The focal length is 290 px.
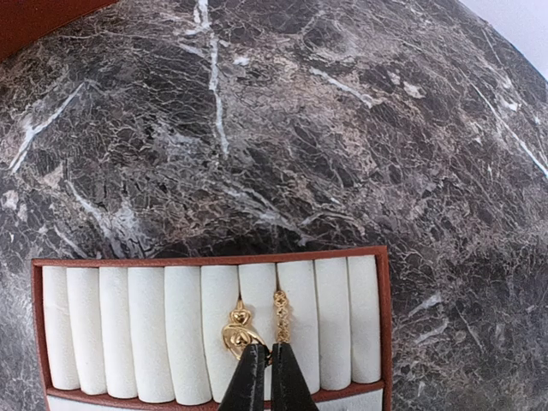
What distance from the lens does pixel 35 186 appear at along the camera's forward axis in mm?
131

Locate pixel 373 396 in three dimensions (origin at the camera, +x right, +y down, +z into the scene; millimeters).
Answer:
(45, 80, 100)

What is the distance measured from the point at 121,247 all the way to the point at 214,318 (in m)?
0.06

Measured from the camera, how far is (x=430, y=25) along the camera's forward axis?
7.16 inches

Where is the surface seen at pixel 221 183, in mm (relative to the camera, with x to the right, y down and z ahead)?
(-21, -11, 139)

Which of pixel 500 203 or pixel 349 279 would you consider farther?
pixel 500 203

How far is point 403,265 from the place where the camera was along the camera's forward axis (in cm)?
13.6

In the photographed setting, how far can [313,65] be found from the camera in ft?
0.52

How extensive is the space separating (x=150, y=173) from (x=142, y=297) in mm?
62

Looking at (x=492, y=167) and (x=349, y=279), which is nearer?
(x=349, y=279)

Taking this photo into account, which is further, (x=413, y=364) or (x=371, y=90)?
(x=371, y=90)

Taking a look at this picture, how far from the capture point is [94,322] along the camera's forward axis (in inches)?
3.96

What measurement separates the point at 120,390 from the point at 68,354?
0.091 ft

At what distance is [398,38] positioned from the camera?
0.17 m

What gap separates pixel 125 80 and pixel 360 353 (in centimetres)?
18.6

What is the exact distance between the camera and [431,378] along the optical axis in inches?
4.86

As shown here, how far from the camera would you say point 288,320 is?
106 mm
